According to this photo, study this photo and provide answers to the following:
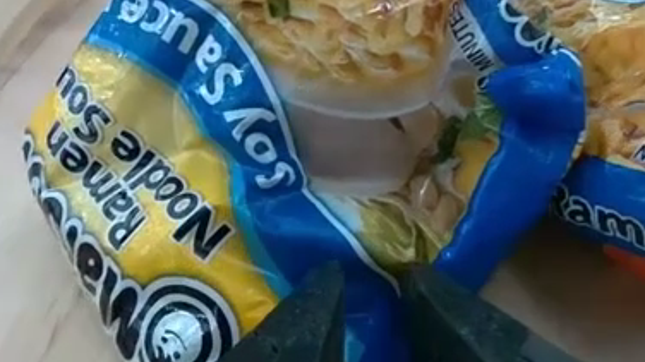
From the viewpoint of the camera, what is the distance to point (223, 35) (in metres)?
0.11

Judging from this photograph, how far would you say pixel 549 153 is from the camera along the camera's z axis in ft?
0.34

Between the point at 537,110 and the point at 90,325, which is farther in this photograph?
the point at 90,325

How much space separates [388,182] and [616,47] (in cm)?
5.4

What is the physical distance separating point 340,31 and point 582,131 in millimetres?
50

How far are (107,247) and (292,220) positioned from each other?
3.9 cm

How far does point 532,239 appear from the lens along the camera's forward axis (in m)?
0.14

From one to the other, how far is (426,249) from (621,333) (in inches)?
2.13

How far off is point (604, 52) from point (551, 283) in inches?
2.14

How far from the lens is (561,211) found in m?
0.11

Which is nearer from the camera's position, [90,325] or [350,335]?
[350,335]

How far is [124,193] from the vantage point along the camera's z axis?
113mm

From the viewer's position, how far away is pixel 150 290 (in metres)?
0.11

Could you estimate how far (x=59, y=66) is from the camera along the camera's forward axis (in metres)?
0.20

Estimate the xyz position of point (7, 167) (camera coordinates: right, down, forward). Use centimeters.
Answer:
(-9.5, -0.4, 16.8)

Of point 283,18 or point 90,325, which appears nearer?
point 283,18

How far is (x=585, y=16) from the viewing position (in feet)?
0.40

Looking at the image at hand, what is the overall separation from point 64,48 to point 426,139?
0.513 ft

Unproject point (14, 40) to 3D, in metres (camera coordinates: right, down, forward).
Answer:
(-0.119, -0.054, 0.213)

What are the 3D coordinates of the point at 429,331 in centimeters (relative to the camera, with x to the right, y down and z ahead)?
(1.6, 2.3, 8.4)

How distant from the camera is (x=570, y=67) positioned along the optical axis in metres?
0.10
